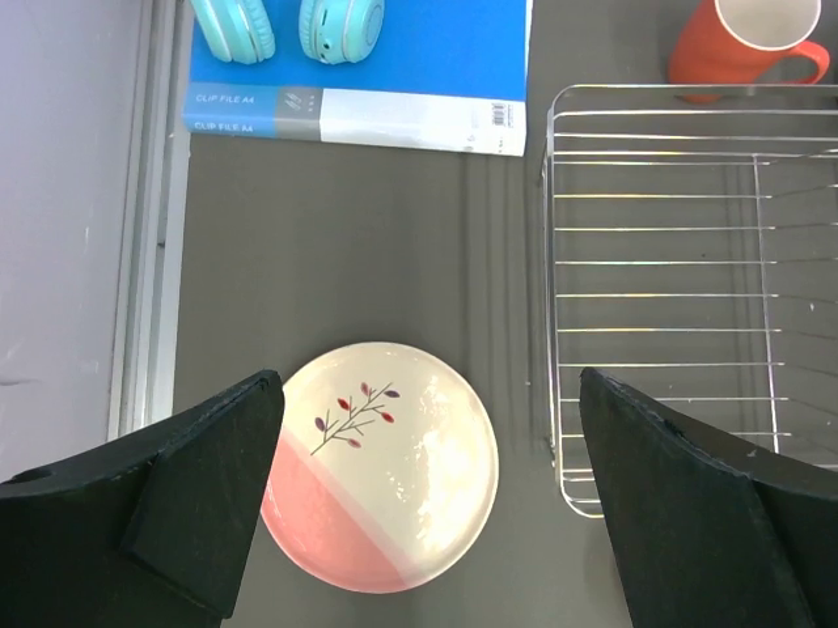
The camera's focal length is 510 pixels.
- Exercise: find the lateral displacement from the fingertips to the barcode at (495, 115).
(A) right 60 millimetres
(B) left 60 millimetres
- (A)
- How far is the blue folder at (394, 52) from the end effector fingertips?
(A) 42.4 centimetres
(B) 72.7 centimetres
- (A)
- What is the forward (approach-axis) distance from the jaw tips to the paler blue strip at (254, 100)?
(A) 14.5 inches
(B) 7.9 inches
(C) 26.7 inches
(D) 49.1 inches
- (A)
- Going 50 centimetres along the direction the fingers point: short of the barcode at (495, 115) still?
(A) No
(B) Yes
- (A)
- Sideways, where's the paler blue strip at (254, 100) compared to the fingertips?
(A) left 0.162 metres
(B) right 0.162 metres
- (A)
